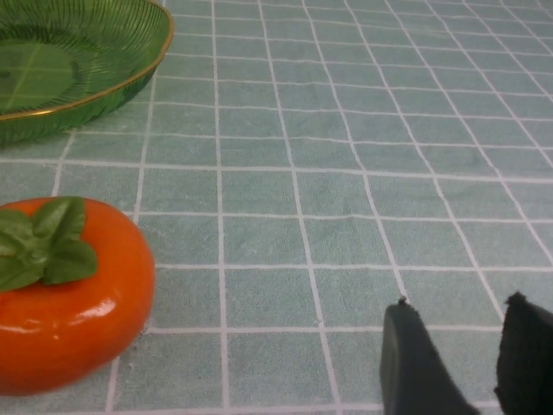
Checking: how far is the surface at (77,313) from my camera right now? Round it. Answer: 19 centimetres.
Let me know the depth of the surface at (33,96). Round it. Answer: 37 centimetres.
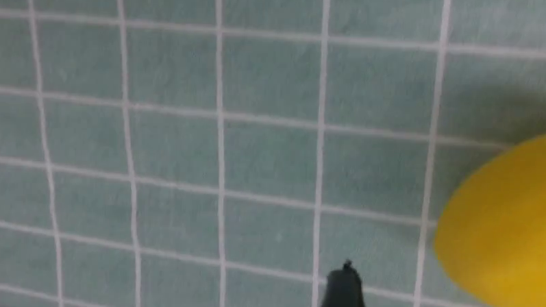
Checking: how far is the surface at (170,106) from my camera right now? Round it. Answer: 29 centimetres.
Let me know the depth of the surface at (253,166). Round it. Answer: 29 centimetres.
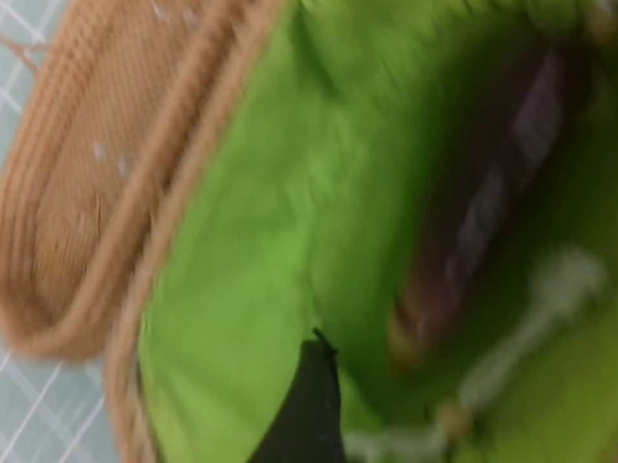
Checking: how far is the surface at (53,253) from my camera right now? Round it. Answer: 36 centimetres.
Let me know the depth of the surface at (69,202). Round it. Answer: 36 centimetres.
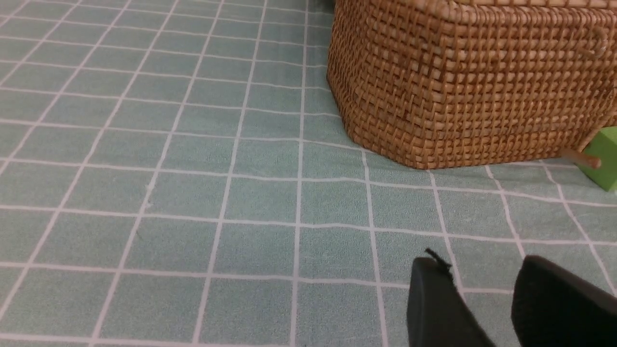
Checking: how far is the surface at (271,172) from my camera right now? Round it. Answer: 31 centimetres.
Let me know the depth of the surface at (475,50). Round it. Answer: 26 centimetres.
